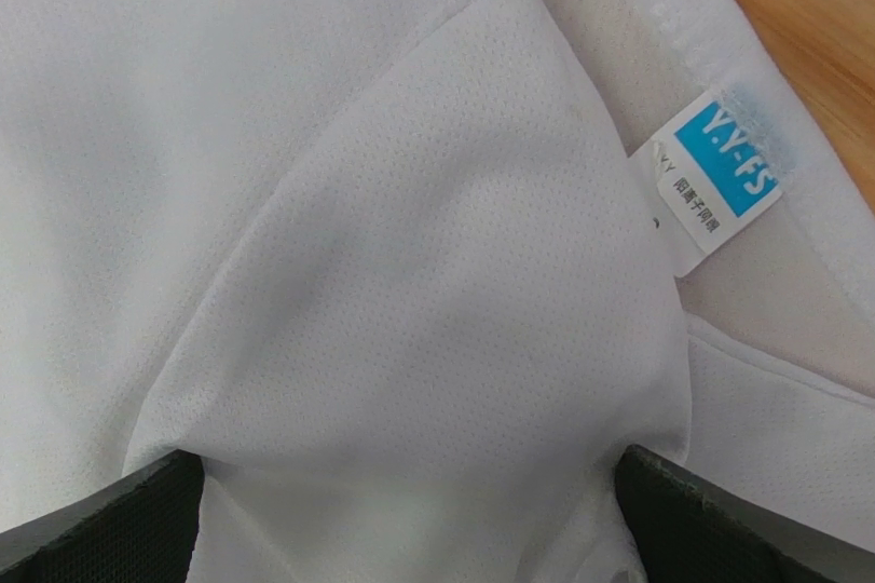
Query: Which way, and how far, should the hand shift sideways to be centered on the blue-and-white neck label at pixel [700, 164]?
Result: 55 millimeters right
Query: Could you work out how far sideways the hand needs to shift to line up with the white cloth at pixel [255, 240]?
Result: 29 millimeters left
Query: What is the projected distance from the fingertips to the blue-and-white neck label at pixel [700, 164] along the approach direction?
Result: about 32 millimeters
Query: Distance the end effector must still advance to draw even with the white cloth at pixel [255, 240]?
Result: about 16 millimeters
